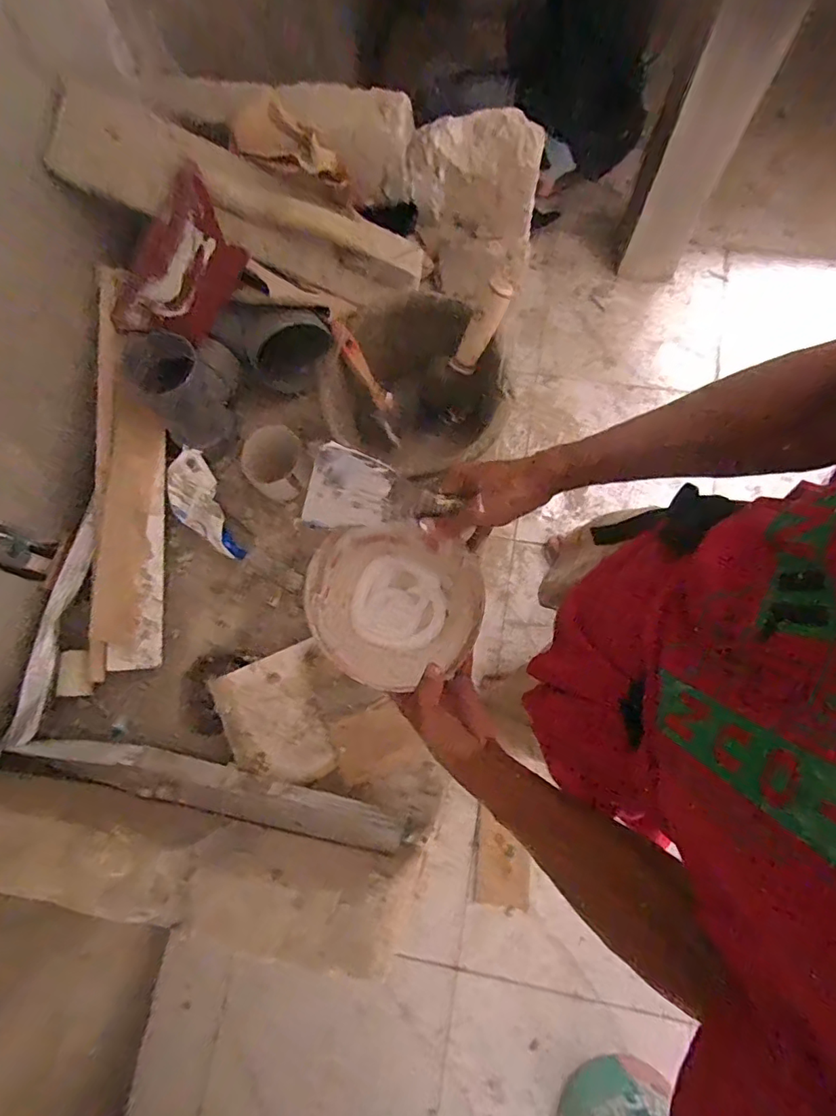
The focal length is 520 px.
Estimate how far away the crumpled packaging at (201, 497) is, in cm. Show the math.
Opposite edges: (184, 448), (234, 560)
Real span ≈ 17.4 cm
Span in the image = √((234 − 184)² + (560 − 448)²) = 123 px
Distance = focal length × real span ÷ span in the image = 520 × 17.4 ÷ 123 = 73.6 cm
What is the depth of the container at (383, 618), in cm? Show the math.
Opposite edges: (303, 607), (484, 607)
Real span ≈ 20.6 cm
Span in the image = 484 − 303 = 181 px
Distance = focal length × real span ÷ span in the image = 520 × 20.6 ÷ 181 = 59.2 cm
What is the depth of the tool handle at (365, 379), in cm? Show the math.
Opposite edges: (333, 319), (399, 444)
Real span ≈ 17.8 cm
Span in the image = √((399 − 333)² + (444 − 319)²) = 141 px
Distance = focal length × real span ÷ span in the image = 520 × 17.8 ÷ 141 = 65.6 cm
